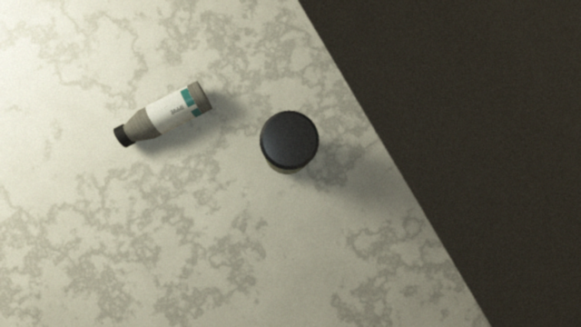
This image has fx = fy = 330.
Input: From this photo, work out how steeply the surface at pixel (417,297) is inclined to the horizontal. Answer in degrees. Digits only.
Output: 0
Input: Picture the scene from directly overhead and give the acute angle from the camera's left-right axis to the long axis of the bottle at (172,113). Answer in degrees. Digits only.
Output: 28
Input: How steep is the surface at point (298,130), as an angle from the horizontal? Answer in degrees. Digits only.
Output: 0
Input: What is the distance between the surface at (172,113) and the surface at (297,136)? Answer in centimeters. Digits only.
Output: 18.5
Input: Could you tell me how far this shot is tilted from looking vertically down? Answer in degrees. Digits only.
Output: 5
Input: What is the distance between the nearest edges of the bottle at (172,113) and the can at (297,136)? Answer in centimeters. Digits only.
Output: 8.7
